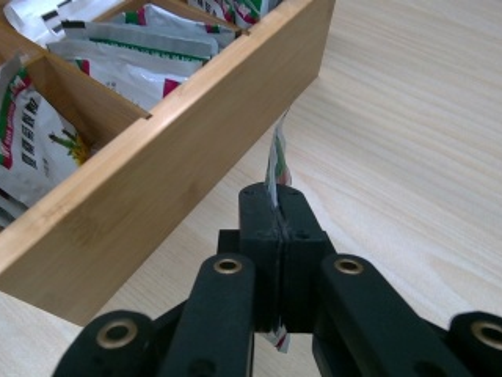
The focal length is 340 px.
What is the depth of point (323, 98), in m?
0.25
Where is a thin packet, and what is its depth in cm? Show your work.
Location: (170, 43)
Opposite edges: (63, 22), (217, 52)
Size in the image = sqrt((217 - 63)^2 + (52 - 22)^2) = 157 px
True size ≈ 7.3 cm
Depth = focal length * true size / size in the image = 340 * 7.3 / 157 = 15.8 cm
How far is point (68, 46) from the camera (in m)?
0.16
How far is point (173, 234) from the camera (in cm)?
19.2
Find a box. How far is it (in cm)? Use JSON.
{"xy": [63, 256], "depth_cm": 12.6}
